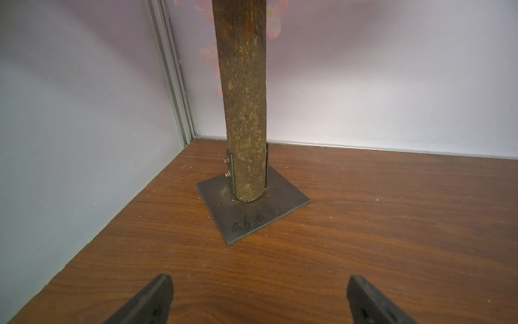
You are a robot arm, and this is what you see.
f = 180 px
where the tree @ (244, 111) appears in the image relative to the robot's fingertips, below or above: above
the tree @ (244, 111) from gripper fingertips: 15.6 cm
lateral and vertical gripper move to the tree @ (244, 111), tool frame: 1.7 cm left, then 5.1 cm up
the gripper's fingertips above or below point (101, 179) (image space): below
